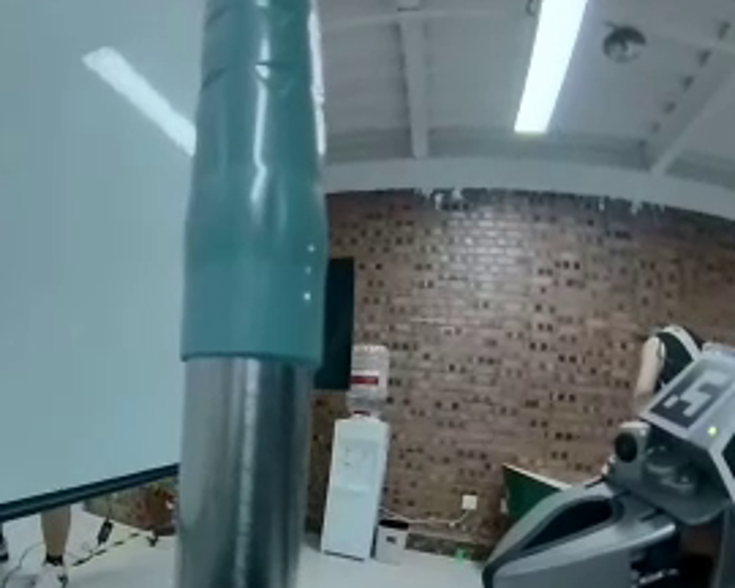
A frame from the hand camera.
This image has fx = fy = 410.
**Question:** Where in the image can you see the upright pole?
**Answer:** x=251, y=287

